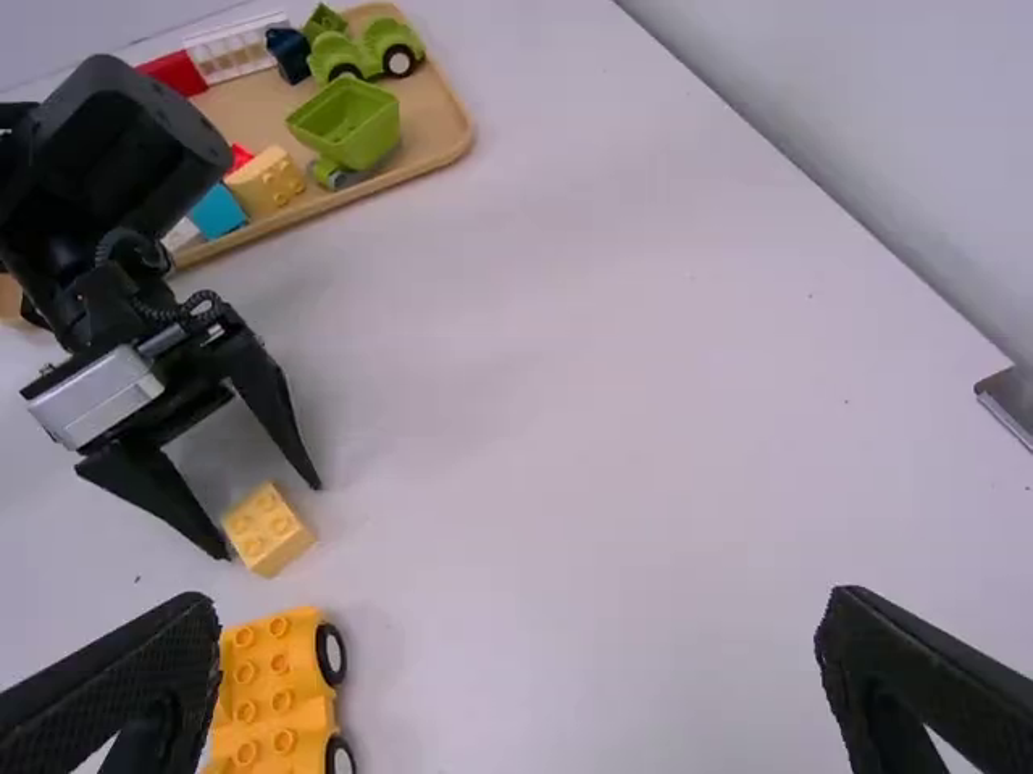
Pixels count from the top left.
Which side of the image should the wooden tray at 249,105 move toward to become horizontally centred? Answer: right
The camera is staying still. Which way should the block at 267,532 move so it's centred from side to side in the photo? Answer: right
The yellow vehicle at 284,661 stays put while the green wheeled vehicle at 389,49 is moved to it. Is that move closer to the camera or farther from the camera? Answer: closer
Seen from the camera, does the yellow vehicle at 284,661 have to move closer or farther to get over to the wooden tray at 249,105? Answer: farther
